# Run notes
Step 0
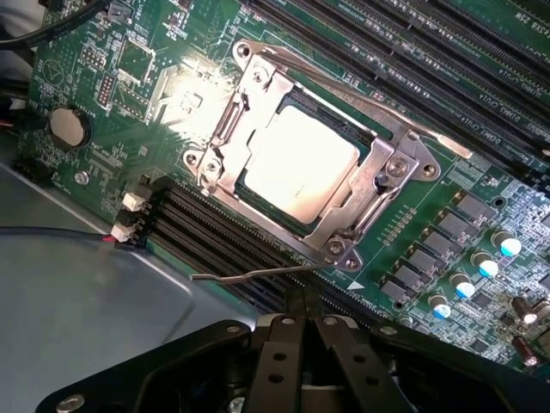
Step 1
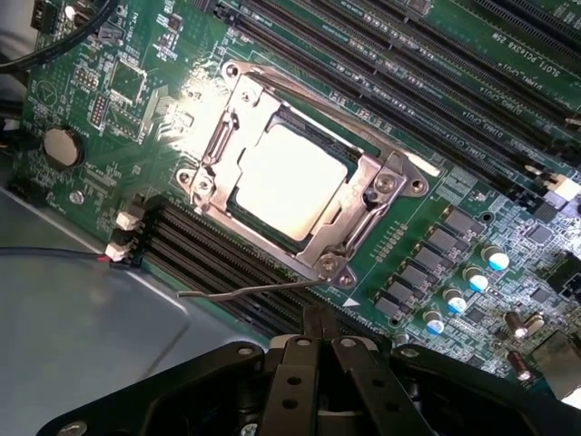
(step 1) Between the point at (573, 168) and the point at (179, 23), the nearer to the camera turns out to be the point at (573, 168).
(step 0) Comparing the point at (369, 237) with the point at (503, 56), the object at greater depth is the point at (369, 237).
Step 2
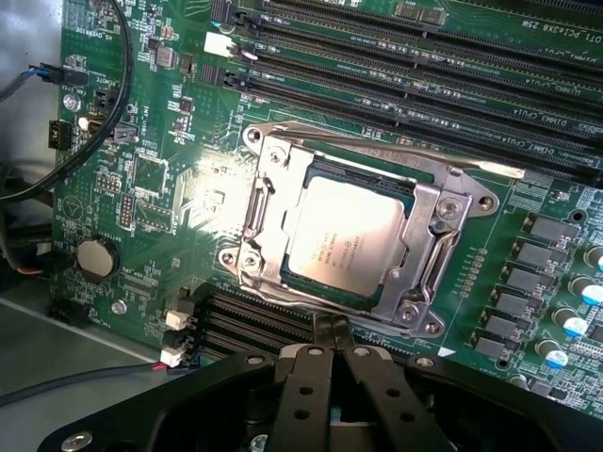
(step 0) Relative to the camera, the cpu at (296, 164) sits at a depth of 149 millimetres.
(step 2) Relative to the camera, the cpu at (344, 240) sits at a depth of 147 millimetres.
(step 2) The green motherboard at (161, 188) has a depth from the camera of 169 millimetres.
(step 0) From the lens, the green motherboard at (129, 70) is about 161 millimetres away.
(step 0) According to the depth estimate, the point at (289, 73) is 141 millimetres from the camera.
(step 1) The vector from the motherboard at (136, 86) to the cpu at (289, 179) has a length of 87 millimetres.
